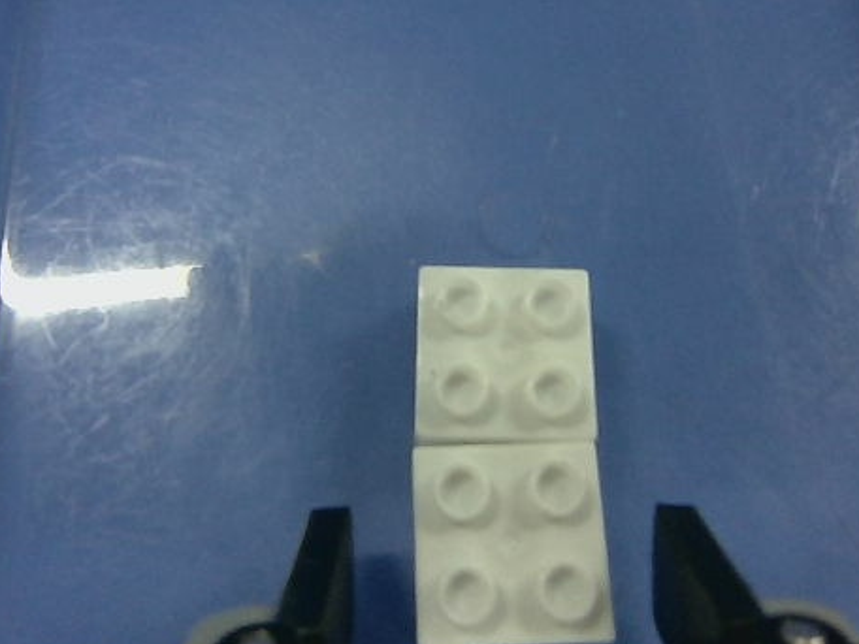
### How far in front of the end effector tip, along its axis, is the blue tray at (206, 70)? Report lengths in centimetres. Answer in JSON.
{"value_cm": 5.4}

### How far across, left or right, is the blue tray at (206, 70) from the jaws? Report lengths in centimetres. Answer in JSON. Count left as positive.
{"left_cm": 6.6}

